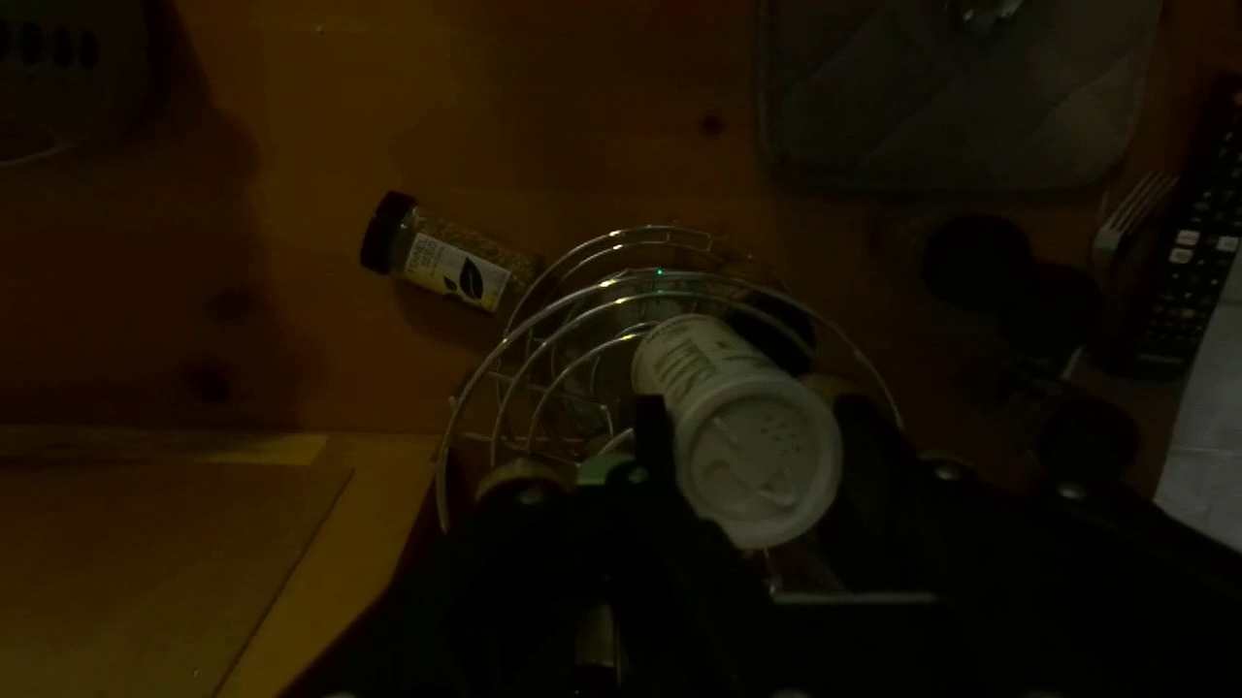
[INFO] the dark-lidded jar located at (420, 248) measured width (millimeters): 39
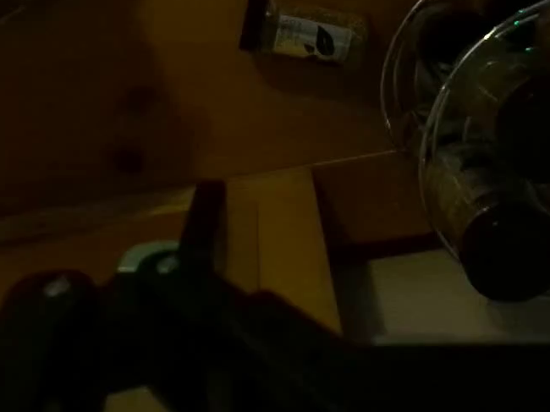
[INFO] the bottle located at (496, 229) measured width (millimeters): 39
